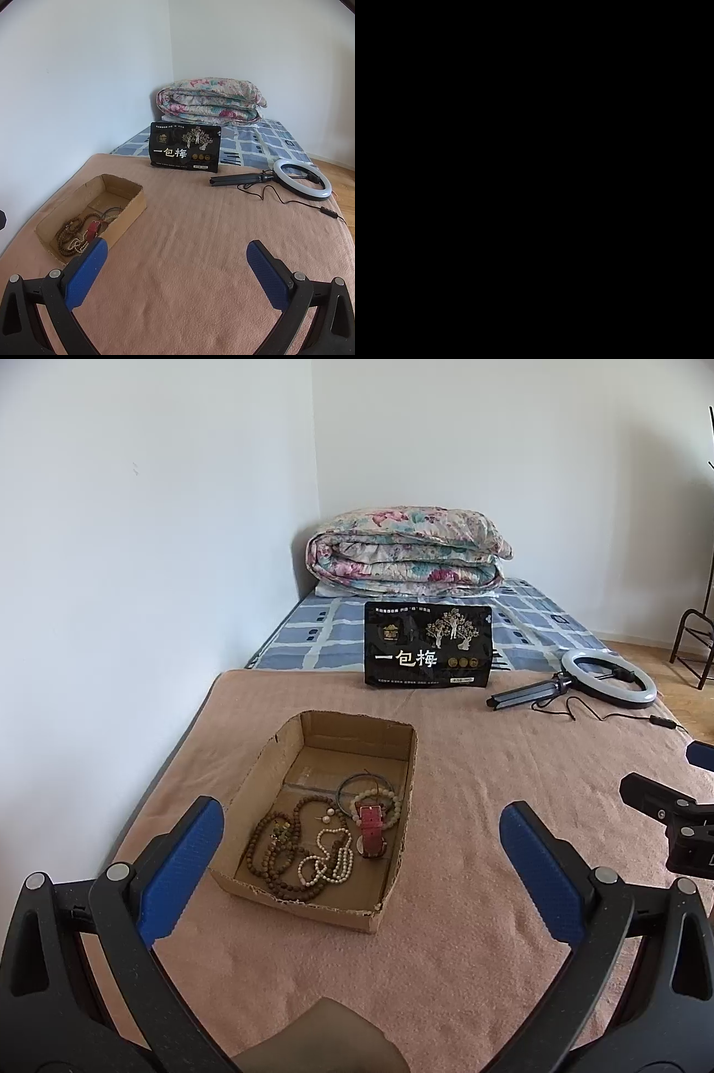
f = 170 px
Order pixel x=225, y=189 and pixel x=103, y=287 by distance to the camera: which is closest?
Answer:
pixel x=103, y=287
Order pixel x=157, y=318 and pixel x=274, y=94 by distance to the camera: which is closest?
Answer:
pixel x=157, y=318
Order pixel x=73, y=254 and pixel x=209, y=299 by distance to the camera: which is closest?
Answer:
pixel x=209, y=299
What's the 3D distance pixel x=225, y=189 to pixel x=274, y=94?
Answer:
1334 millimeters
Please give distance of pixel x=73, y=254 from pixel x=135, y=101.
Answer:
910 millimeters
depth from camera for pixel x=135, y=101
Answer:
940 millimeters
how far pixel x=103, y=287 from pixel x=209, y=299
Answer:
194 millimeters
